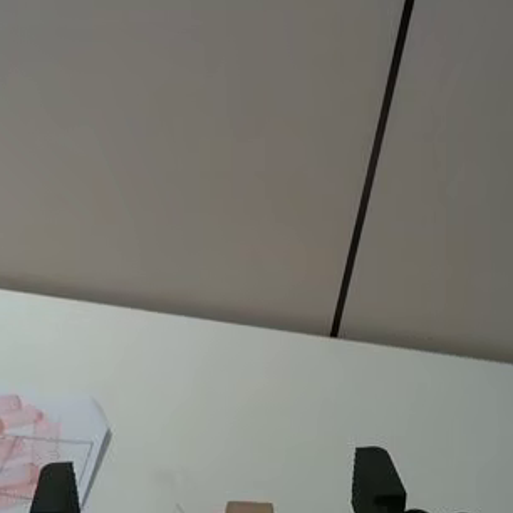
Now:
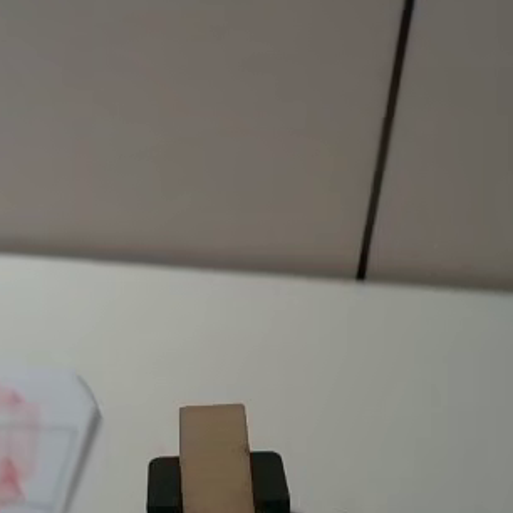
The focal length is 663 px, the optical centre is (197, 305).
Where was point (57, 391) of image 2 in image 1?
[75, 411]
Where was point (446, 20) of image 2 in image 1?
[411, 135]
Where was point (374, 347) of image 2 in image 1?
[342, 392]
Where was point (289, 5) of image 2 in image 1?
[288, 113]
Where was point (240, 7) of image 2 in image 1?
[250, 111]
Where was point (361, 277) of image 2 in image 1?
[334, 334]
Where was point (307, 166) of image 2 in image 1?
[295, 239]
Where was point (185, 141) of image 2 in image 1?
[195, 211]
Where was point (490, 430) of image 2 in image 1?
[433, 465]
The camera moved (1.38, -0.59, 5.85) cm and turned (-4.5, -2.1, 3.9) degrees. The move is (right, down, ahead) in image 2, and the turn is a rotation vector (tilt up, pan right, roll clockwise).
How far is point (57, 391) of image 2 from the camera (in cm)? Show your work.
Match in image 1: (75, 411)
Lens distortion: small
Without the rotation = (75, 411) rotated by (4.5, 2.1, -3.9) degrees = (107, 365)
Disparity in x = 107 - 57 = 50 px
Pixels from centre = 107 - 197 = -90 px
Depth = (focal length × move right - pixels from centre × move ahead) / disparity = (663 × 1.38 - (-90) × 5.85) / 50 = (914.94 - (-526.5)) / 50 = 1441.44 / 50 = 28.8 cm
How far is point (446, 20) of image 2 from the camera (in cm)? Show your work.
Match in image 1: (411, 135)
Lens distortion: small
Without the rotation = (411, 135) rotated by (4.5, 2.1, -3.9) degrees = (429, 60)
Disparity in y = 60 - 20 = 40 px
Pixels from centre = 60 - 305 = -245 px
Depth = (focal length × move down - pixels from centre × move ahead) / disparity = (663 × (-0.59) - (-245) × 5.85) / 40 = (-391.17 - (-1433.25)) / 40 = 1042.08 / 40 = 26.1 cm
